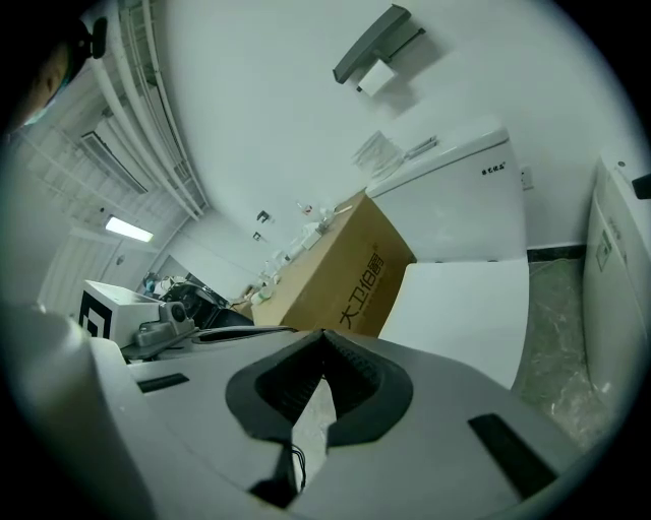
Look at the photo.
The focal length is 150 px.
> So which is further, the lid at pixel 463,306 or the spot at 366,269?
I'd go with the spot at 366,269.
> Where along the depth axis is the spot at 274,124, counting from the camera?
The camera is 25 inches from the spot at 274,124.
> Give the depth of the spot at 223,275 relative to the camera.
The spot at 223,275 sits about 123 inches away.
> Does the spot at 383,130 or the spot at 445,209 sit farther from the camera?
The spot at 383,130 is further away.
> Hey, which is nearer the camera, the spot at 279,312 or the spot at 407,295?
That's the spot at 407,295.
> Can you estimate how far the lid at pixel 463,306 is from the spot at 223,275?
About 154 inches, straight-line.
